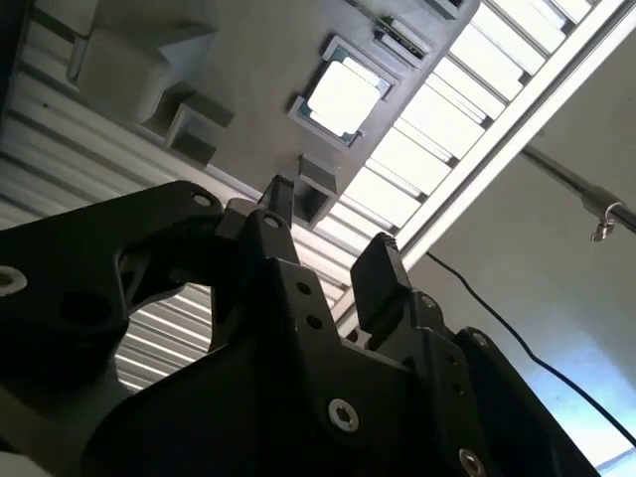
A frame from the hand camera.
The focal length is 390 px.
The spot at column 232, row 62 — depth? I'd say 28.1 cm.
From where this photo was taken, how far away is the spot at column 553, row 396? It's 181.1 cm away.
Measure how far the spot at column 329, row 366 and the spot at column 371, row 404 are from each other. The distance is about 1.0 cm.
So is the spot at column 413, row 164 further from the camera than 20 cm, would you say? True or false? True
